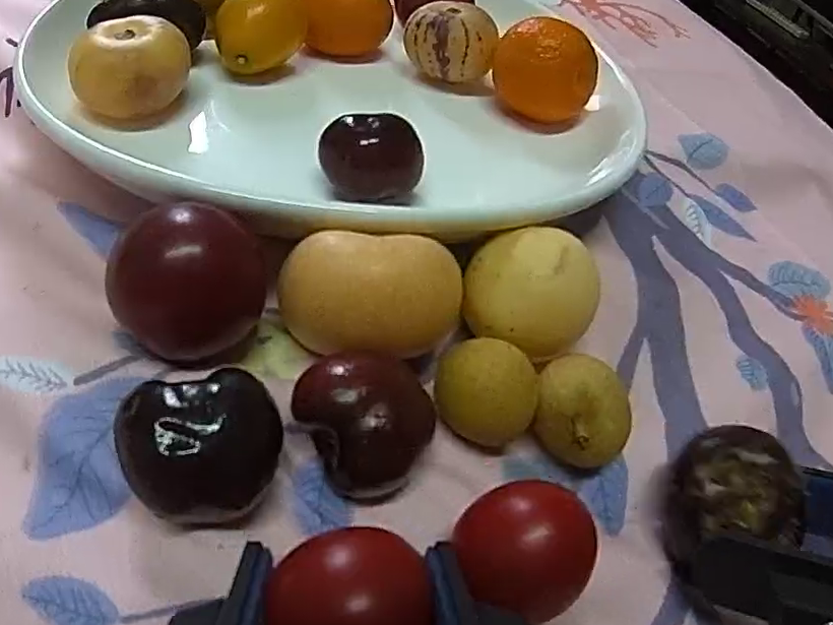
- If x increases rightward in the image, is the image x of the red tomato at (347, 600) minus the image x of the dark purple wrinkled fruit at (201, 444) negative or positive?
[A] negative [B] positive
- B
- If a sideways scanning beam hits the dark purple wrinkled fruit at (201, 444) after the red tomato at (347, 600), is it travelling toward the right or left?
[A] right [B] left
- B
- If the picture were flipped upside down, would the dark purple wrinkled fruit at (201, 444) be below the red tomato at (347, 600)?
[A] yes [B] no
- A
